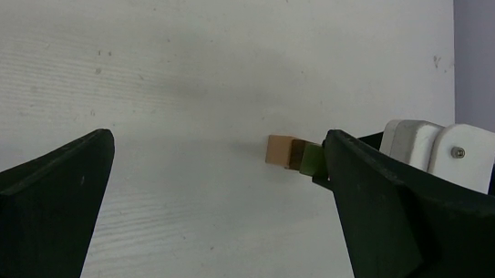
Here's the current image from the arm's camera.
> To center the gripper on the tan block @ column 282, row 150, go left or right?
To reach the tan block @ column 282, row 150, the hand has to go right.
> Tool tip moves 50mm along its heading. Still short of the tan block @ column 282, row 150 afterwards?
yes
